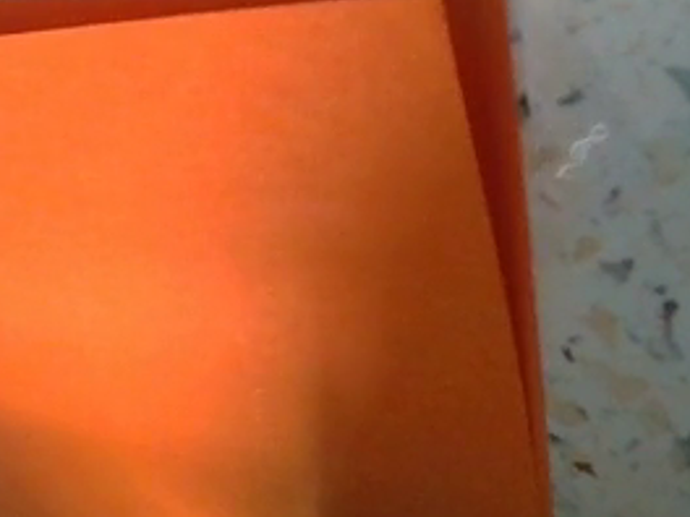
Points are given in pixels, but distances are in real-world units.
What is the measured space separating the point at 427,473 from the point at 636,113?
3.4 centimetres

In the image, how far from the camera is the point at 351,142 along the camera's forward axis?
0.07 meters

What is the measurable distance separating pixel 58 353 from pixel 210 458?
1.8 cm

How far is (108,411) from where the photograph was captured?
0.319 ft

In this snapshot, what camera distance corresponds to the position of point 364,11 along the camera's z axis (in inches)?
2.46

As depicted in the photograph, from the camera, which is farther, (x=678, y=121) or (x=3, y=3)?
(x=3, y=3)

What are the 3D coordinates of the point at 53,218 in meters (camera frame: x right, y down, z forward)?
(-0.025, -0.003, 0.087)

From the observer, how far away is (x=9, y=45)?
3.17 inches

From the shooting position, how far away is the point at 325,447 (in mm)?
83

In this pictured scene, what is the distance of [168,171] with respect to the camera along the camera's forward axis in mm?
77

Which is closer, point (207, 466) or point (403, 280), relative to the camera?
point (403, 280)

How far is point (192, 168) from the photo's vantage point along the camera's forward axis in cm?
7.5

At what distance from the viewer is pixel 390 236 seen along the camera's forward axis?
0.07m

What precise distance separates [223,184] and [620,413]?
32mm

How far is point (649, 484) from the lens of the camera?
6.8 centimetres

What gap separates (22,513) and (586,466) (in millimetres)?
74

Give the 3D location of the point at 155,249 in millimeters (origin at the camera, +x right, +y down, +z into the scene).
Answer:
(-15, -1, 82)

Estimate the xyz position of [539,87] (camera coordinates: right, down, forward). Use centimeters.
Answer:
(1.1, -1.0, 6.0)
